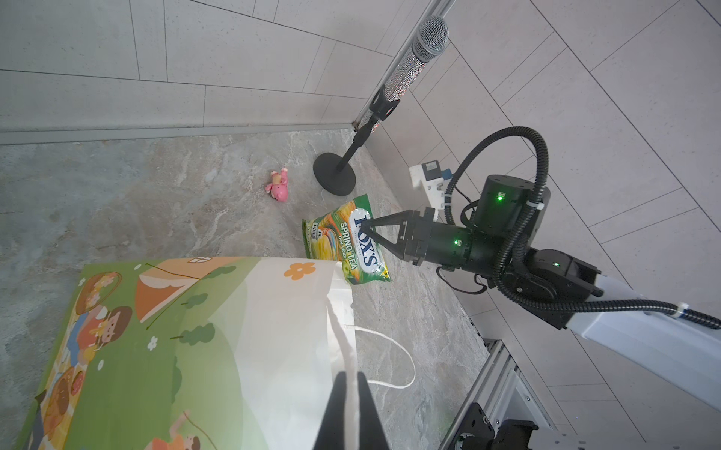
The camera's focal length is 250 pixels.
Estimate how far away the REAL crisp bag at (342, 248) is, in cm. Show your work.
True size: about 11.5 cm
Opposite edges: (332, 211), (353, 283)
Size in the image = sqrt((353 - 332)^2 + (283 - 211)^2) = 75 px
Depth = focal length * true size / size in the image = 250 * 11.5 / 75 = 38.3 cm
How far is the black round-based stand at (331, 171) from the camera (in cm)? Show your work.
True size: about 11.5 cm
Opposite edges: (317, 157), (351, 191)
Size in the image = sqrt((351 - 317)^2 + (191 - 157)^2) = 48 px
Depth = focal length * true size / size in the image = 250 * 11.5 / 48 = 59.9 cm
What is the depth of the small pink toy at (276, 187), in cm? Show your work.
True size: about 5.6 cm
Opposite edges: (276, 171), (277, 199)
Size in the image = sqrt((277 - 276)^2 + (199 - 171)^2) = 28 px
Depth = focal length * true size / size in the image = 250 * 5.6 / 28 = 50.0 cm
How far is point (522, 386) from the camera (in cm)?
67.3
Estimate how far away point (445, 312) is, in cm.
64.3
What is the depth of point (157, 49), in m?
0.376
